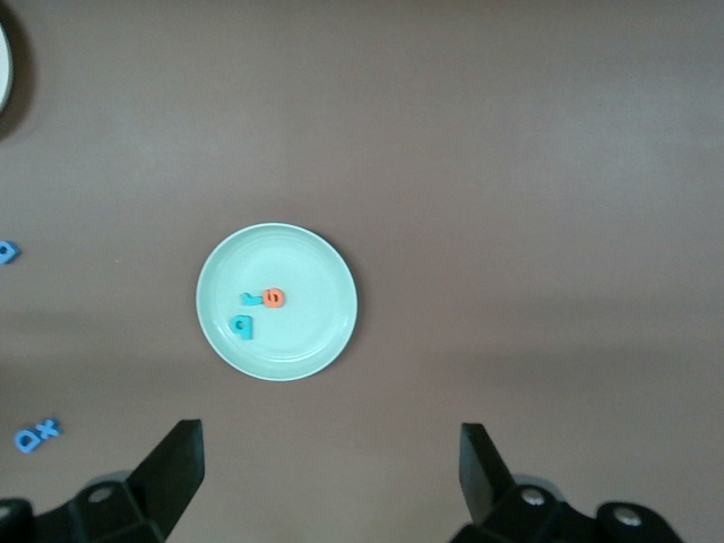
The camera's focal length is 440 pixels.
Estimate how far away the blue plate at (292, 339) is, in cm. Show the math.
Physical size: about 19.8 cm
Opposite edges: (197, 302), (356, 302)
Apparent size = 356 - 197 = 159 px
Depth = focal length * physical size / apparent size = 440 * 19.8 / 159 = 54.8 cm
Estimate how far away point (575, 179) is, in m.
0.53
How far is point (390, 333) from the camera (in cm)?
56.3
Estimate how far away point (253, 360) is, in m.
0.56
